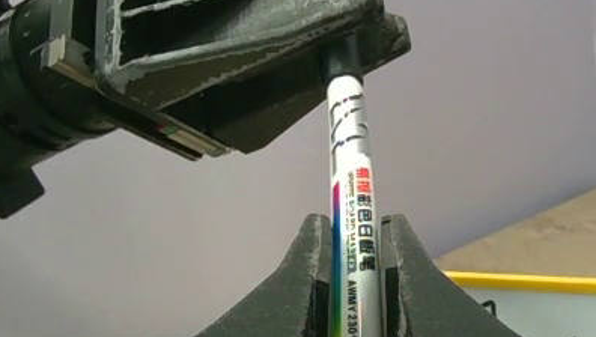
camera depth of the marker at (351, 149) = 16 cm
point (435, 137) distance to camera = 82 cm
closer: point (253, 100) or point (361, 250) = point (361, 250)
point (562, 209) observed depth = 86 cm
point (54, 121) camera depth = 26 cm
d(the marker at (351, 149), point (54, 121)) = 15 cm
